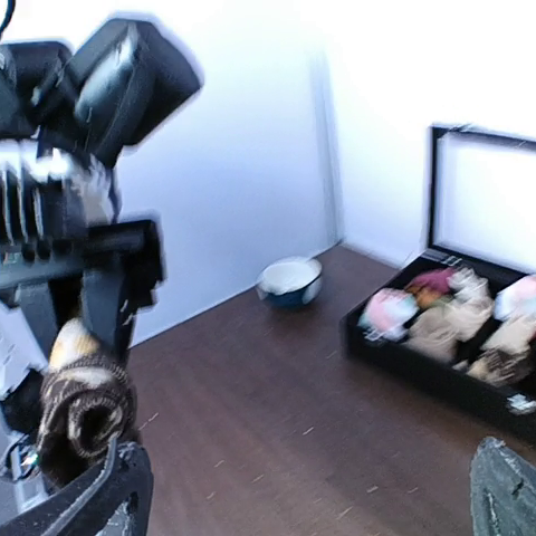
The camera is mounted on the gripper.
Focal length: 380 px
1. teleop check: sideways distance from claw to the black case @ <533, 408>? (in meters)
About 0.265 m to the right.
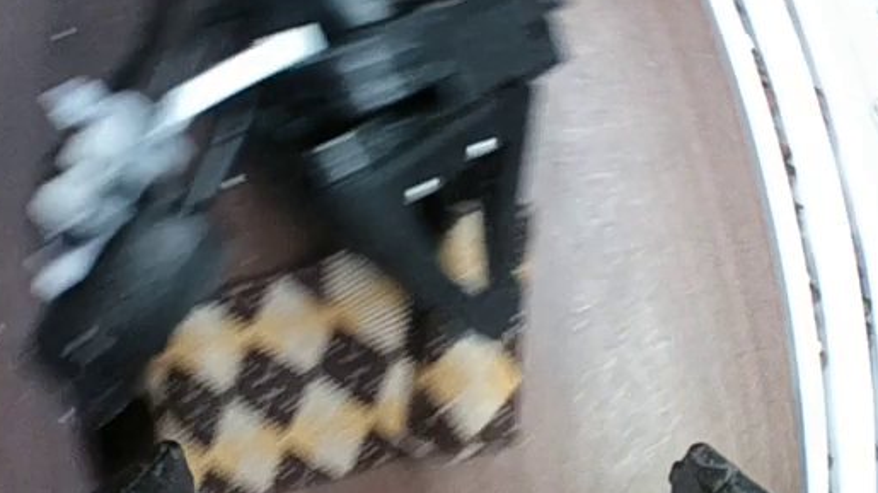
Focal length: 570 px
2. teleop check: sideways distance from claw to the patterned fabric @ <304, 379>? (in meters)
About 0.045 m to the left.
